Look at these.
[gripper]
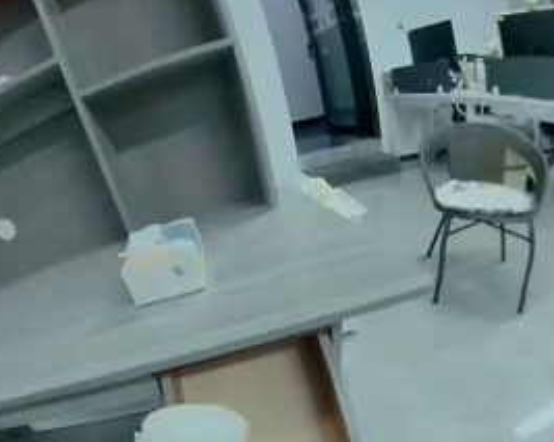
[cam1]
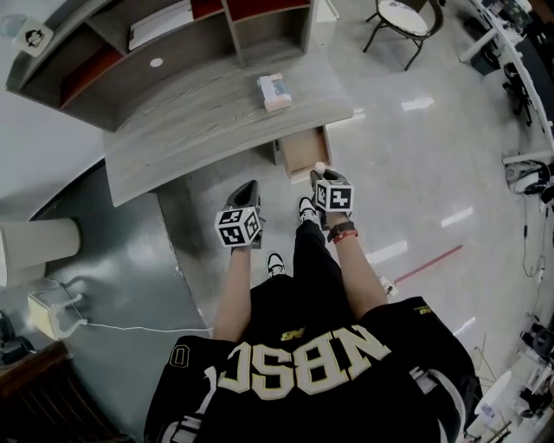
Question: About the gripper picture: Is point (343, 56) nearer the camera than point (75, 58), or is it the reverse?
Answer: point (75, 58)

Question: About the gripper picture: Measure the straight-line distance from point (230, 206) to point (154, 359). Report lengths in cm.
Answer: 40.9

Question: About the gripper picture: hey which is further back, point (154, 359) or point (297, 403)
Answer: point (297, 403)

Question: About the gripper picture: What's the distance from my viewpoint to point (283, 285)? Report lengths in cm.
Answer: 31.2

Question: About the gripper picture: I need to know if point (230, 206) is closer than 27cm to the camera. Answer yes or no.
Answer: No.

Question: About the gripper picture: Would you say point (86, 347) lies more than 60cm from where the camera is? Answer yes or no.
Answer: No.

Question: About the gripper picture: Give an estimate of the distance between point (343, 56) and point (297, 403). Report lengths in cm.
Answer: 347.9

